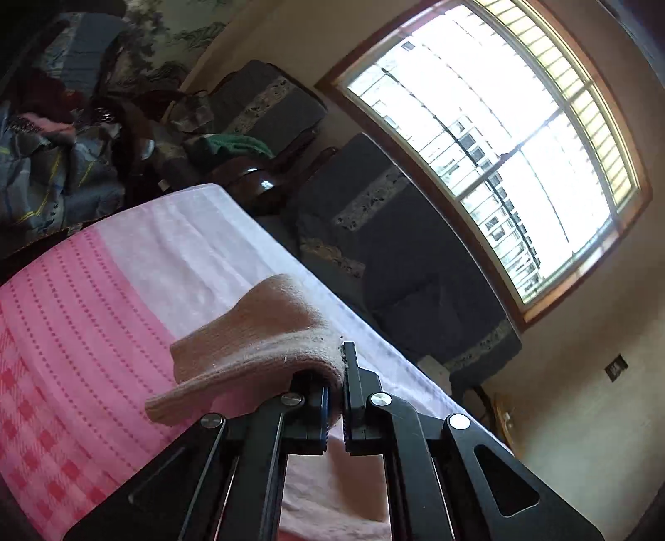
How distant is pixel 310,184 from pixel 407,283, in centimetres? 63.2 centimetres.
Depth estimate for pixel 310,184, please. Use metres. 1.085 metres.
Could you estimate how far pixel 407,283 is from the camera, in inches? 45.5 inches.
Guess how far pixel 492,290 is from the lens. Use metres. 1.140 metres.
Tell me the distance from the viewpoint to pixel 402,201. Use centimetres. 107.9 centimetres.
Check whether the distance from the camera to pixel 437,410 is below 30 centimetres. No.
